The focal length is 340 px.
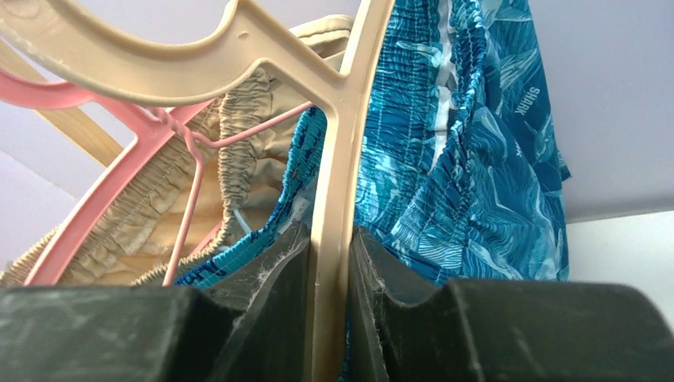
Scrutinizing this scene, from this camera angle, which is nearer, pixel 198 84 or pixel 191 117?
pixel 198 84

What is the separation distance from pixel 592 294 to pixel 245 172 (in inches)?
10.44

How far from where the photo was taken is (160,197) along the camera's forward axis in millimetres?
266

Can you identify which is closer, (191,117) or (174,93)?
(174,93)

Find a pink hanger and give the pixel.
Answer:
(119,167)

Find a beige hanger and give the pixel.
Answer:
(332, 159)

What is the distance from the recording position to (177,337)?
30mm

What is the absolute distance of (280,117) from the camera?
10.91 inches

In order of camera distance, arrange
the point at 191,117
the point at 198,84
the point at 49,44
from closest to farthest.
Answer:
1. the point at 49,44
2. the point at 198,84
3. the point at 191,117

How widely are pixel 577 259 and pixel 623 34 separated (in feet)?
1.034

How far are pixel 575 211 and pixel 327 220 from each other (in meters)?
0.576

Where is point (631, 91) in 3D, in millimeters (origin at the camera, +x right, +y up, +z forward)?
(340, 112, 387)

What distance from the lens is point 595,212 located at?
0.537m

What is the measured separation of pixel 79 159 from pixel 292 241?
2.223 ft

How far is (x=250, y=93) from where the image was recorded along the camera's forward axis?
10.53 inches

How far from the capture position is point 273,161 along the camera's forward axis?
284mm

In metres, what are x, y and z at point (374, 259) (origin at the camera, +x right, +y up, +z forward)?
(0.012, -0.020, 0.099)

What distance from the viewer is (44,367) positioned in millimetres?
29

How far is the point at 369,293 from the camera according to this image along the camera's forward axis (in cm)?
7.4
